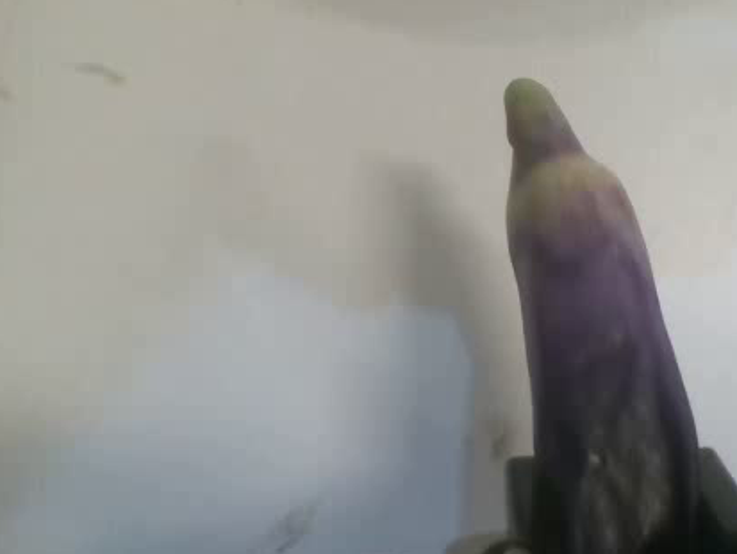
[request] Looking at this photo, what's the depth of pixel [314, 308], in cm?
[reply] 26.4
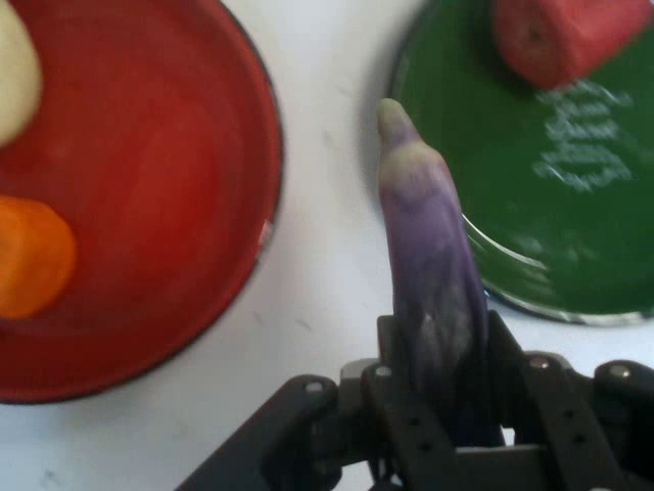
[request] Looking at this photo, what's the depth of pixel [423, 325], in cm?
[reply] 15.6
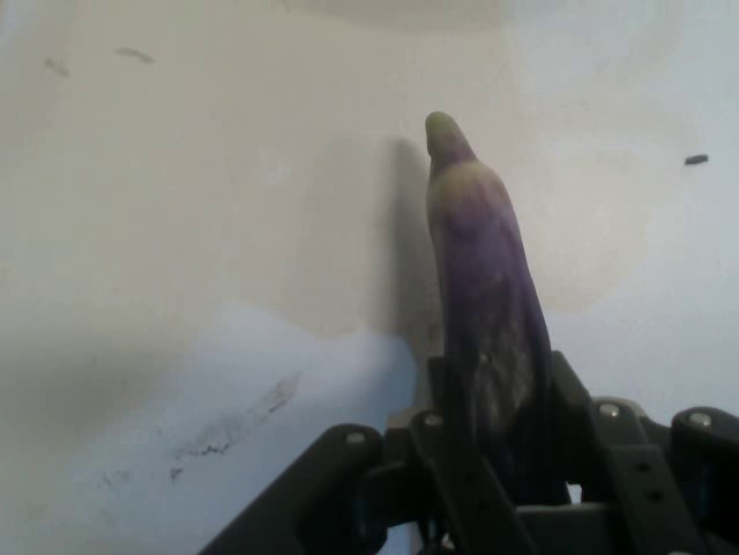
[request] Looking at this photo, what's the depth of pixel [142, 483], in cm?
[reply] 22.4
